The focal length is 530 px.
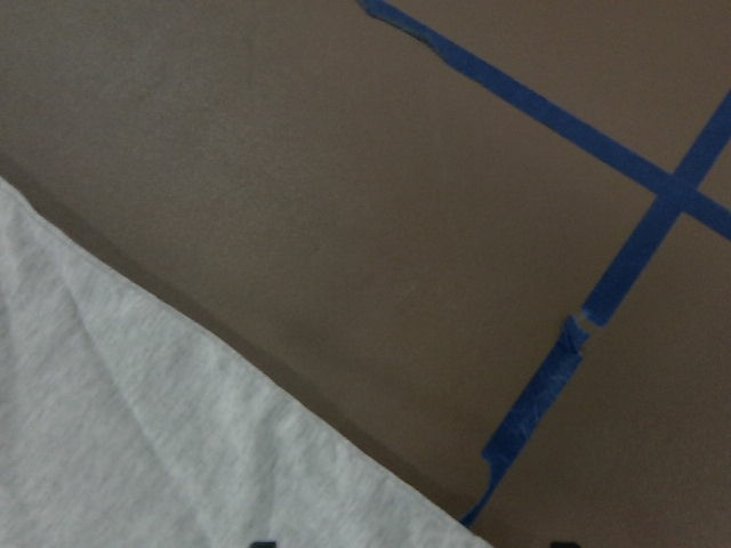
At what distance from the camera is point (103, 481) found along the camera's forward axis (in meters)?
0.179

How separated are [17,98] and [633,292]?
0.258 metres

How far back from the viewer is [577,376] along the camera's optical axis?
0.593 ft

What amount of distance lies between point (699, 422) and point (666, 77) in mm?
132

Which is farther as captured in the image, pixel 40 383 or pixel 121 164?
pixel 121 164

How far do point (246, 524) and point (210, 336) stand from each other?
0.064 m

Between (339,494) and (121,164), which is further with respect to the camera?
(121,164)

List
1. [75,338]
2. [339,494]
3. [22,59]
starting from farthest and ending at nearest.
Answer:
[22,59], [75,338], [339,494]

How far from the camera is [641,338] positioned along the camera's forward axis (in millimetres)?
183

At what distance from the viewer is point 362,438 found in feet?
0.591

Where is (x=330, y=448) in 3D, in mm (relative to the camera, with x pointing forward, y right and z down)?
(175, -12, 58)

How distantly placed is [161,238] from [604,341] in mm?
167

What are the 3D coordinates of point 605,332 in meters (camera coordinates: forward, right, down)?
(0.184, 0.083, 0.021)

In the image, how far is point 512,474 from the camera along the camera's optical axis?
6.85 inches

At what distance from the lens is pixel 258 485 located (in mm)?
175

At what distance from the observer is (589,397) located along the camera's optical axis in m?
0.179

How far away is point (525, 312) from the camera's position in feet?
0.616

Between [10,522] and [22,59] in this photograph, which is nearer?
[10,522]

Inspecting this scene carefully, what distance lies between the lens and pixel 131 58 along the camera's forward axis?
0.225m

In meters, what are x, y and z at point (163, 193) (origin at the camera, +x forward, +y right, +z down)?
(0.208, -0.080, -0.031)

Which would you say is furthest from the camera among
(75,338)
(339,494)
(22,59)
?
(22,59)

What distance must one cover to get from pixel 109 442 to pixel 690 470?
19.5cm

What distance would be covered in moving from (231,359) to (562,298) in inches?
4.69
